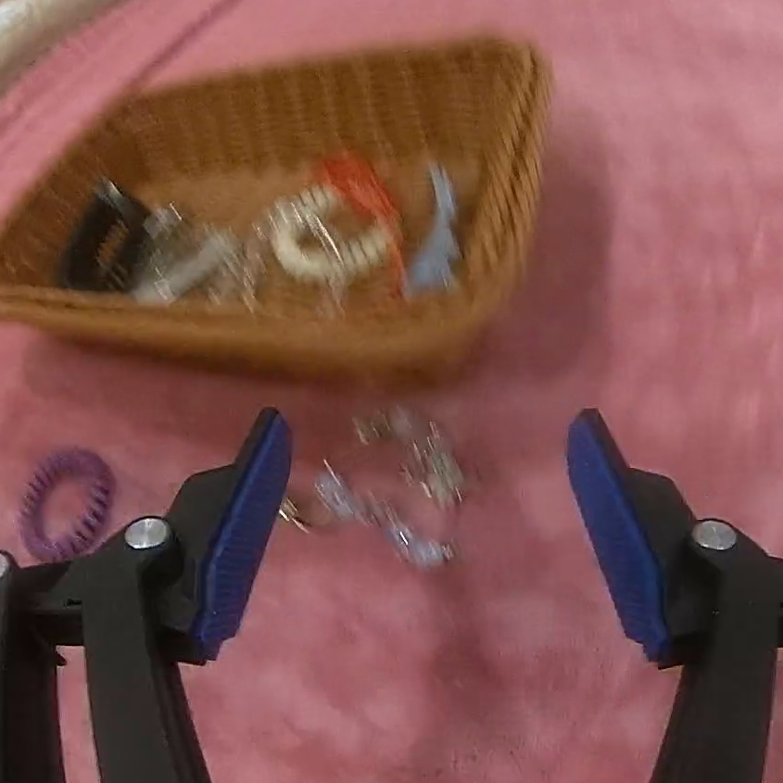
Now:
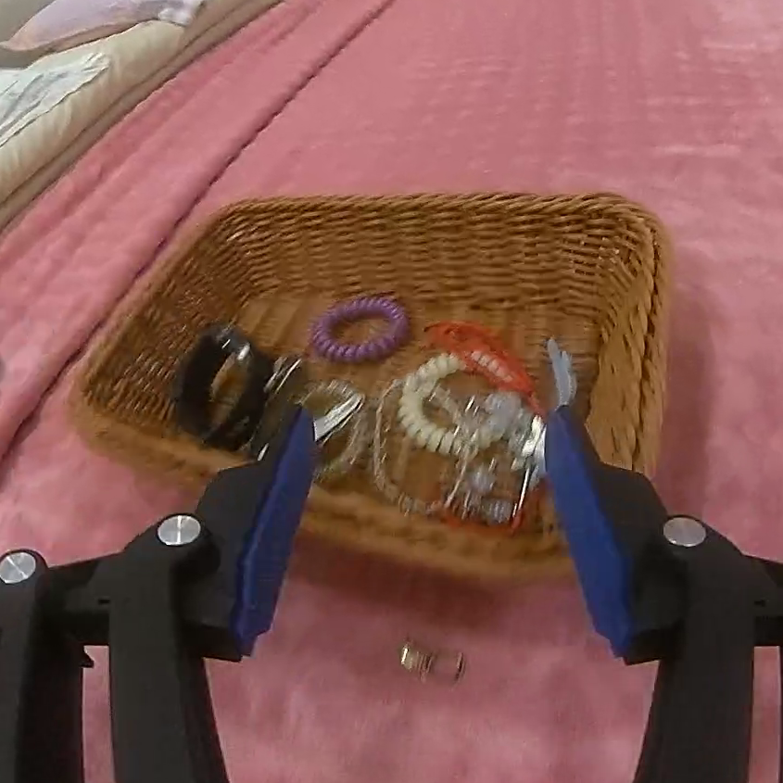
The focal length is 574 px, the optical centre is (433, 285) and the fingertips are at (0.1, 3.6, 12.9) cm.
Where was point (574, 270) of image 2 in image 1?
[459, 110]
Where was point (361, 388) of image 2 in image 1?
[239, 230]
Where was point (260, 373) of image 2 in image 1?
[140, 217]
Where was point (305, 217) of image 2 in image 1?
[196, 97]
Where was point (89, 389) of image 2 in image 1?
out of view
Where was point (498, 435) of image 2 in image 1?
[377, 260]
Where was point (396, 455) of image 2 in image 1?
[269, 285]
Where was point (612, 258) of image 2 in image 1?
[495, 93]
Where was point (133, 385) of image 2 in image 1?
[27, 266]
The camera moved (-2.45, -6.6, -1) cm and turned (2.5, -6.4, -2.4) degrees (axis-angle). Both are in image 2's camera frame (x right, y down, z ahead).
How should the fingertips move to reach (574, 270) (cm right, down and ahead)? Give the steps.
Match in image 1: (459, 110)
Lens distortion: small
Without the rotation = (459, 110) rotated by (-2.5, 6.4, 2.4) degrees = (530, 138)
Parallax in y = 138 - 270 = -132 px
Pixels from centre = 138 - 285 = -147 px
Depth = (focal length * move down - pixels from centre * move ahead) / parallax = (574 * (-6.6) - (-147) * (-1)) / (-132) = (-3788.4 - 147) / (-132) = -3935.4 / (-132) = 29.8 cm
Right of the camera = (x - centre x) * depth / focal length = (574 - 433) * 29.8 / 574 = 7.3 cm
Down from the camera = (y - centre y) * depth / focal length = (270 - 285) * 29.8 / 574 = -0.8 cm
Offset = (right, down, depth) - fingertips = (7.3, -0.8, 29.8) - (0.1, 3.6, 12.9) = (7.2, -4.4, 16.9) cm
Is that point where the fingertips would close? no
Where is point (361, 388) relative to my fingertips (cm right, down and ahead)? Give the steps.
Match in image 1: (239, 230)
Lens distortion: small
Without the rotation = (239, 230) rotated by (-2.5, 6.4, 2.4) degrees = (310, 250)
Parallax in y = 250 - 388 = -138 px
Pixels from centre = 250 - 285 = -35 px
Depth = (focal length * move down - pixels from centre * move ahead) / parallax = (574 * (-6.6) - (-35) * (-1)) / (-138) = (-3788.4 - 35) / (-138) = -3823.4 / (-138) = 27.7 cm
Right of the camera = (x - centre x) * depth / focal length = (361 - 433) * 27.7 / 574 = -3.5 cm
Down from the camera = (y - centre y) * depth / focal length = (388 - 285) * 27.7 / 574 = 5.0 cm
Offset = (right, down, depth) - fingertips = (-3.5, 5.0, 27.7) - (0.1, 3.6, 12.9) = (-3.6, 1.4, 14.8) cm
Is that point where the fingertips would close? no
